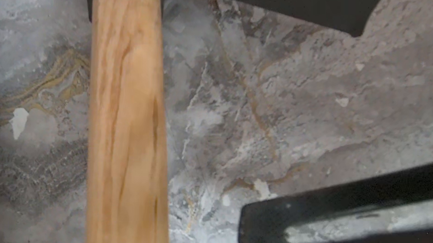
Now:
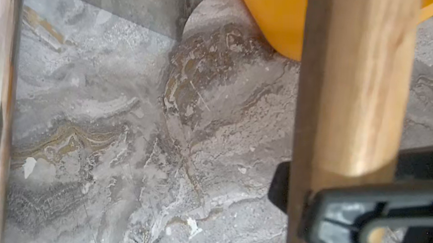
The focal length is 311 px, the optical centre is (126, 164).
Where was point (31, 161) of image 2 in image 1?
[21, 114]
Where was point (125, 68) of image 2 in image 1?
out of view
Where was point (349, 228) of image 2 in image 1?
moved
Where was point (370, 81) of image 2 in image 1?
moved
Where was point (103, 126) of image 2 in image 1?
hidden
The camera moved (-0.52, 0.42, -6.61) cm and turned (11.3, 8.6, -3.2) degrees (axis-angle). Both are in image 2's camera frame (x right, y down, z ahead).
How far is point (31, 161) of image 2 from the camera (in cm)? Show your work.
Same point in image 1: (21, 114)
Lens distortion: small
Corrected for the turn = (21, 114) rotated by (-11.3, -8.6, 3.2) degrees = (-31, 167)
Disparity in x = -31 - 31 = -62 px
Pixels from centre = -31 - 126 = -157 px
Depth = (focal length * move right - pixels from centre * move ahead) / disparity = (311 * (-0.52) - (-157) * (-6.61)) / (-62) = (-161.72 - 1037.77) / (-62) = -1199.49 / (-62) = 19.3 cm
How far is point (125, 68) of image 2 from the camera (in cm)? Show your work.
Same point in image 1: out of view, so can't triangulate
Depth ~ 22.1 cm
